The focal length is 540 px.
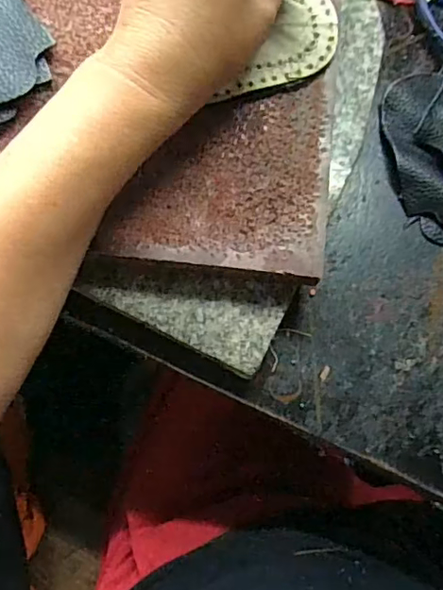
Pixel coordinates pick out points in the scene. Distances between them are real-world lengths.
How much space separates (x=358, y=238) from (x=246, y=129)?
9.5cm

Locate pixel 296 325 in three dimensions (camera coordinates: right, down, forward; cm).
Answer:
(4.3, 1.8, 31.8)

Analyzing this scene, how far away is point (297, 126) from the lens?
0.986 feet

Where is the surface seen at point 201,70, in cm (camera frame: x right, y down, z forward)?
(-0.9, -9.8, 24.5)

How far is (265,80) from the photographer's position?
0.977 ft

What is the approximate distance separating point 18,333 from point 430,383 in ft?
0.74

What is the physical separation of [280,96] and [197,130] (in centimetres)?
5.0

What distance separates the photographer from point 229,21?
0.788 ft

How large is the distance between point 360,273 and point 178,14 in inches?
6.78

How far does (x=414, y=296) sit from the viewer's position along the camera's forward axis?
323 millimetres

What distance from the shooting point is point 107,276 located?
298 millimetres

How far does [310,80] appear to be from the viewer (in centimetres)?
30.6

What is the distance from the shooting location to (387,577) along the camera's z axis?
0.33m

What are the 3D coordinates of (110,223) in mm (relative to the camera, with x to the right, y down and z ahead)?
(-57, -37, 281)

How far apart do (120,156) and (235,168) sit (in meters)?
0.07

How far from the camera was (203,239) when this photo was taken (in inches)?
11.13

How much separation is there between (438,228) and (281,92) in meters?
0.12

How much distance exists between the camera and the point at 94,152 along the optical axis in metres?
0.23
